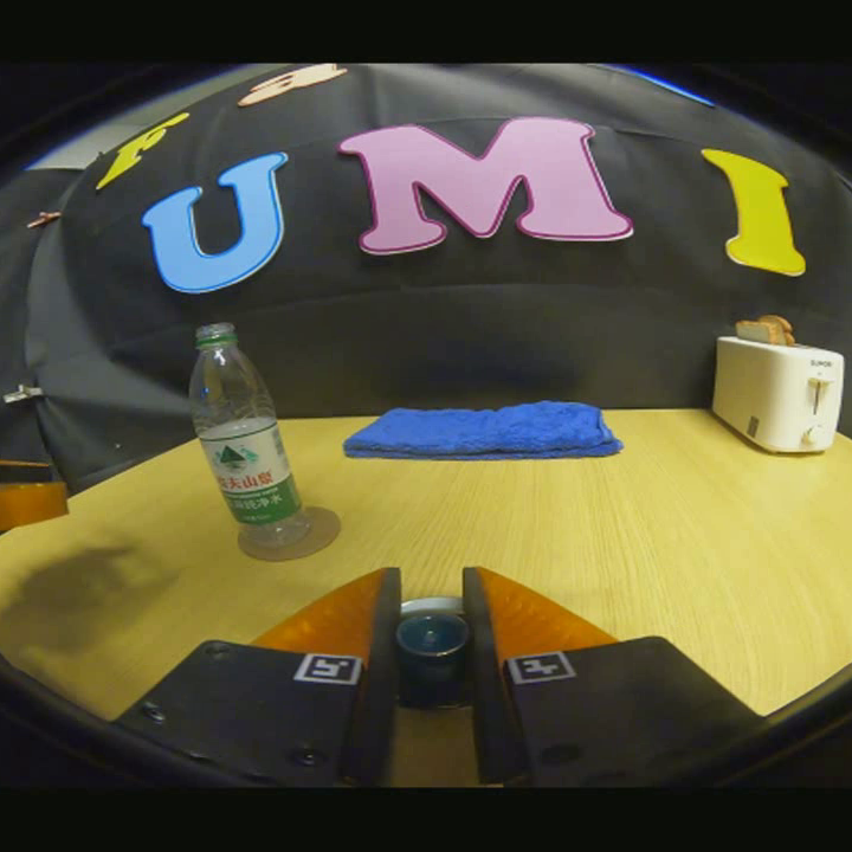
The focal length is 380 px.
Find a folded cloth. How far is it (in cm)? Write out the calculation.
Location: (484, 430)
Endpoints: (351, 436), (608, 428)
Apparent size = √((608 − 351)² + (436 − 428)²) = 257 px
Actual size ≈ 35.3 cm
Depth = focal length × actual size / apparent size = 380 × 35.3 / 257 = 52.2 cm
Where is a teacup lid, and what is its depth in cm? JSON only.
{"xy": [433, 636], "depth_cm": 10.2}
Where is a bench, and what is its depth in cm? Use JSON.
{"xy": [676, 533], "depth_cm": 25.6}
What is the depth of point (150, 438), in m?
0.74
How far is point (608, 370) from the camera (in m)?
0.53
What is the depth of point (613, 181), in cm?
37.3
